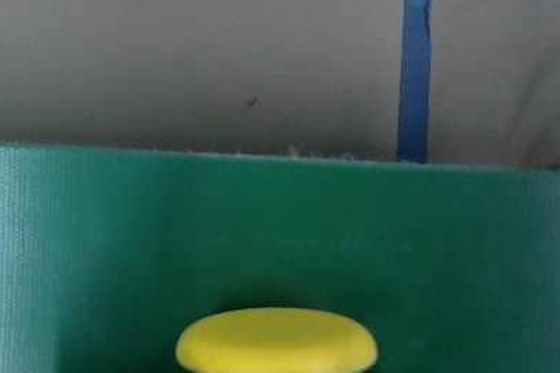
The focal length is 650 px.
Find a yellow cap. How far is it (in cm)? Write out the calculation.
Position in the image: (273, 356)
Endpoints: (176, 355), (376, 355)
Span in the image = 376 − 176 = 200 px
Real span ≈ 4.0 cm
Distance = focal length × real span ÷ span in the image = 650 × 4.0 ÷ 200 = 13.0 cm
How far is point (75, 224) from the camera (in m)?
0.151
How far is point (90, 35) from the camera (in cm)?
22.4
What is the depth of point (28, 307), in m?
0.151
